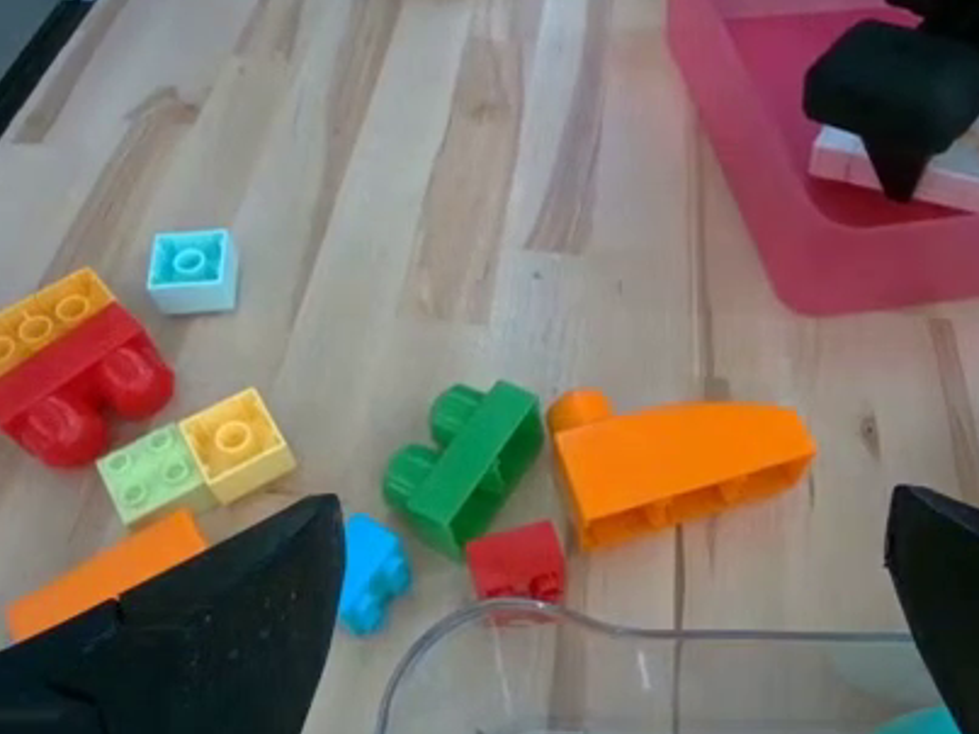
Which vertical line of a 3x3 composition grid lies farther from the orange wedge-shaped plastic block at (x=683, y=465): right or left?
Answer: left
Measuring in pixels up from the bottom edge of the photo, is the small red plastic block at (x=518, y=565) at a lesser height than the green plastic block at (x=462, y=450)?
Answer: yes
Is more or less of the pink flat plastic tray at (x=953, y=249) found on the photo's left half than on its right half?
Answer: less
